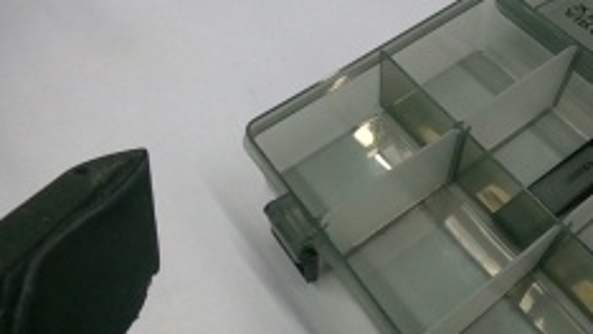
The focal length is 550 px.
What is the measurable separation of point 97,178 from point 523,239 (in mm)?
165

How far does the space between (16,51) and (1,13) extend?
34 mm

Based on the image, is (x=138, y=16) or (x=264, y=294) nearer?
(x=264, y=294)

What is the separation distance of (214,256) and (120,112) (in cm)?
9.1

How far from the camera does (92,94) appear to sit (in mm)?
277

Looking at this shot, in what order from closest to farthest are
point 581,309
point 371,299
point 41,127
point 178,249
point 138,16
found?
point 371,299 → point 581,309 → point 178,249 → point 41,127 → point 138,16

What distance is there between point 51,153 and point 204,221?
82 millimetres

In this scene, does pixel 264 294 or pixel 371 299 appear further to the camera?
pixel 264 294

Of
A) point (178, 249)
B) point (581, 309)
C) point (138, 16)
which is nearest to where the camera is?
point (581, 309)

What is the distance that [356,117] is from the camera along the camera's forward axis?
241mm

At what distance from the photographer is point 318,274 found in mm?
210

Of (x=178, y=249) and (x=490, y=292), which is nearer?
(x=490, y=292)

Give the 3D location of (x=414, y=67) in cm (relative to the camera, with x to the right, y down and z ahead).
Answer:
(5.3, -4.5, 24.0)

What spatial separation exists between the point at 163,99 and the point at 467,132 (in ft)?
0.485

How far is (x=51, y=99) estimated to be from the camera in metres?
0.278

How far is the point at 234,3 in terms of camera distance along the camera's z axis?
0.299 m

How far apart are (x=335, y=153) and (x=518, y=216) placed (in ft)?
0.273

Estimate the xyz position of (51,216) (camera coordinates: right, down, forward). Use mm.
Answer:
(-29, 6, 71)

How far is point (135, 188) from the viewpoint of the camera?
83 millimetres

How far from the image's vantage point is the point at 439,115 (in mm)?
204

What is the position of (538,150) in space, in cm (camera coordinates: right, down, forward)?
(10.5, -0.7, 22.9)

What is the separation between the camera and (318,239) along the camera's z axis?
0.601ft

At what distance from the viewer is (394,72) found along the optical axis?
0.215 meters
